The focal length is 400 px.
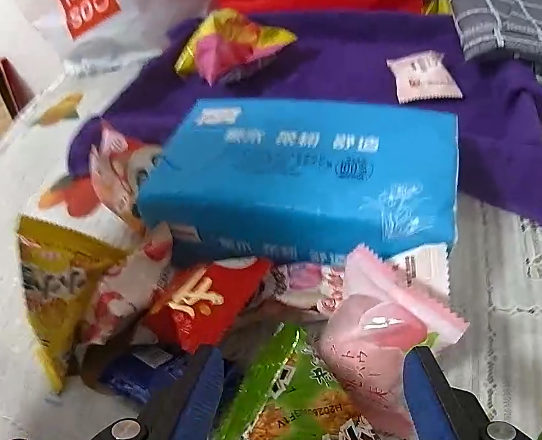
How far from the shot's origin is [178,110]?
1.130 ft

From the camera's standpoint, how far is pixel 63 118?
40.7 cm

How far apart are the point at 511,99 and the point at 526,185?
0.086m

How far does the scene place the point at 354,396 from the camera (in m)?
0.142

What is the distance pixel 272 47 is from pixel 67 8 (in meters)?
0.294

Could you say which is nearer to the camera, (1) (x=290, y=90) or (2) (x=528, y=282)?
(2) (x=528, y=282)

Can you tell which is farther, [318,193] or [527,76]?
[527,76]

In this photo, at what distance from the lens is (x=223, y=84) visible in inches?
14.18

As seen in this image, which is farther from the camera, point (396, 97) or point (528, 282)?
point (396, 97)

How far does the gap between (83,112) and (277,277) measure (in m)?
0.345

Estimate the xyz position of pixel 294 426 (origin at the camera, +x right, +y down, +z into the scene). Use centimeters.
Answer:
(0.7, 6.8, 11.8)

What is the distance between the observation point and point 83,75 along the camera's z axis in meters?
0.487

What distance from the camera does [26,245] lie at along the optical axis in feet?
0.583

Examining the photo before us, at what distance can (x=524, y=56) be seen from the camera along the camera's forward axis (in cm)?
25.9

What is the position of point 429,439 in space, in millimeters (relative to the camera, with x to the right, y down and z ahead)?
(36, 51, 76)

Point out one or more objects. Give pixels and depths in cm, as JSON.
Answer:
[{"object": "pink packet", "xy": [370, 355], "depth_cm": 13.6}, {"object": "red packet", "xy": [203, 304], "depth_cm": 16.6}, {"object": "blue tissue pack", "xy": [306, 175], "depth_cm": 17.4}]

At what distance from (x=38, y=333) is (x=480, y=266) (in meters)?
0.242

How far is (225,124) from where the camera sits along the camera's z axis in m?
0.212
